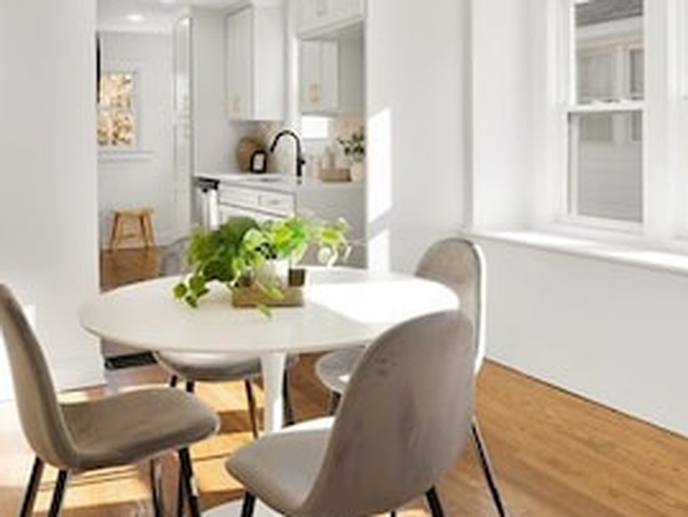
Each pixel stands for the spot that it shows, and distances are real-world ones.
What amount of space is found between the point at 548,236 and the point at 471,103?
0.84 meters

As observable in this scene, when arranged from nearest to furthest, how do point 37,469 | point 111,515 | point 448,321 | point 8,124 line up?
1. point 448,321
2. point 37,469
3. point 111,515
4. point 8,124

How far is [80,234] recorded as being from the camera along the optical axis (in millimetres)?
4207

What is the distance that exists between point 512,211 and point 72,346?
245 centimetres

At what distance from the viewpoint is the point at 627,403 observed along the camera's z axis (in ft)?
12.5

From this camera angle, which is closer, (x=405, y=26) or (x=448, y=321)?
(x=448, y=321)

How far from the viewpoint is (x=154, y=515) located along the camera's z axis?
9.39ft

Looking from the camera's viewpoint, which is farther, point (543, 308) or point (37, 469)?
point (543, 308)

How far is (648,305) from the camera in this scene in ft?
12.1

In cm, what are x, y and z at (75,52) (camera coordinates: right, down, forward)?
(-130, -101, 406)

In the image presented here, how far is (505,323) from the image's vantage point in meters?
4.54

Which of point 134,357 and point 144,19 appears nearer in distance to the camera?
point 134,357

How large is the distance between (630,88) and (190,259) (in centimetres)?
275

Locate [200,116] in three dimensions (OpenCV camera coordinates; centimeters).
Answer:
(-131, -131, 770)

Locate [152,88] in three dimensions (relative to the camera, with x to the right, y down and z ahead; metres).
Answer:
(-2.11, -1.89, 9.24)

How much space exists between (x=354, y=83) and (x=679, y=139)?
2155mm

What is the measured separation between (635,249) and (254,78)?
12.5 ft

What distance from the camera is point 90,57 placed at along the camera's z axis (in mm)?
4086

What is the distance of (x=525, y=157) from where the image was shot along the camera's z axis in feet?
15.8

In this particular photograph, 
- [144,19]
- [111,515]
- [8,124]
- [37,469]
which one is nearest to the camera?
[37,469]

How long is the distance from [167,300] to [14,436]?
1.60 m

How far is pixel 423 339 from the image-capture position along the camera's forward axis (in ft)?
5.62

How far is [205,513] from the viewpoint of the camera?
2.84m
